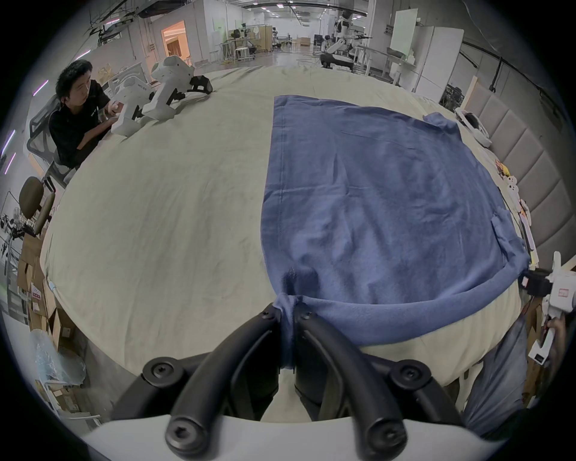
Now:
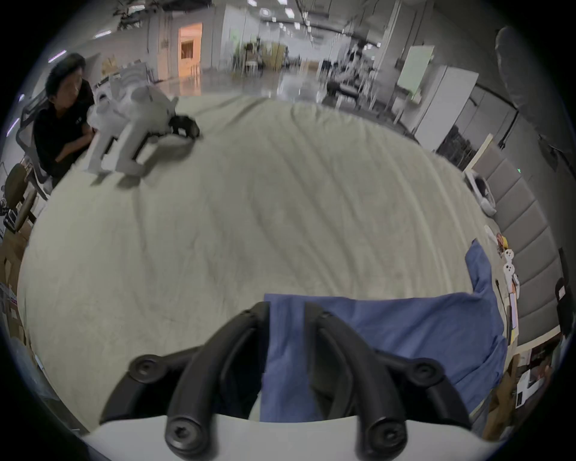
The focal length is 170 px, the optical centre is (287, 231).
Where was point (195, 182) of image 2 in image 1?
[217, 105]
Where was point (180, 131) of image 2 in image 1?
[199, 87]
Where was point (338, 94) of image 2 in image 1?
[333, 65]
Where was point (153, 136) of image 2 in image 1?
[178, 94]
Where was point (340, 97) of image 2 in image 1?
[335, 67]
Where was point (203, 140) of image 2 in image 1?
[217, 91]
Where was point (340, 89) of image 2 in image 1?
[333, 60]
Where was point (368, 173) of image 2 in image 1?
[346, 94]
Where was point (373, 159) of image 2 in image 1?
[351, 89]
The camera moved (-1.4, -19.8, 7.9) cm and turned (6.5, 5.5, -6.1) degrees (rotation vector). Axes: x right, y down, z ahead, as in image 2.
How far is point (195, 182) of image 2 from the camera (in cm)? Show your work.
In image 1: (217, 105)
Lens distortion: too large to triangulate
Estimated depth ≈ 24.5 cm
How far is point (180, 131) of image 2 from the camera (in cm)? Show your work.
In image 1: (199, 87)
Lens distortion: too large to triangulate
Estimated depth ≈ 29.4 cm
